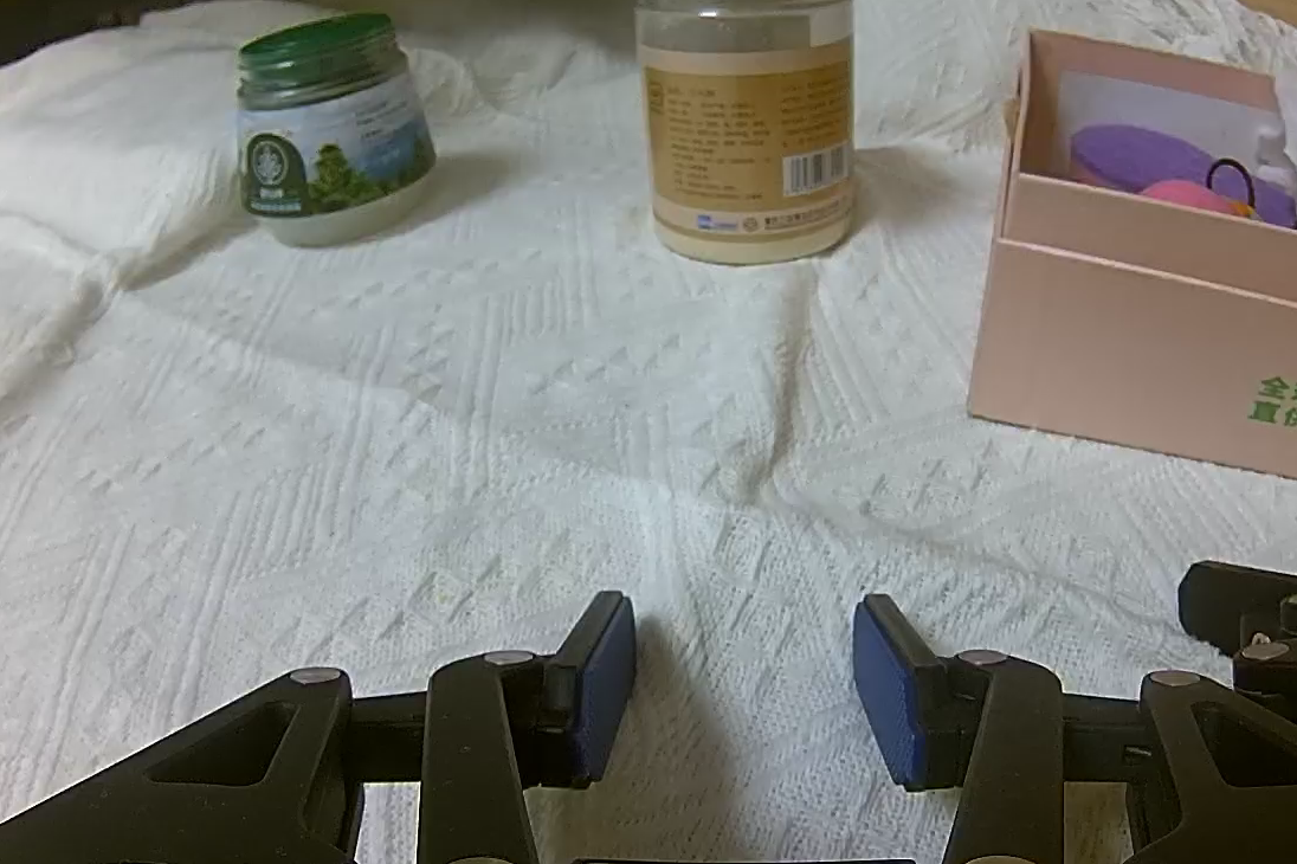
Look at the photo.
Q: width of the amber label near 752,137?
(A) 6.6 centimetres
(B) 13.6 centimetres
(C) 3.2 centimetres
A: A
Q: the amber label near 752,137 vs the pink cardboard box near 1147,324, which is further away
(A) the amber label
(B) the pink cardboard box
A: A
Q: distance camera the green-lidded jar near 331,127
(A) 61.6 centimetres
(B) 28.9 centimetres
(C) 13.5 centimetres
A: B
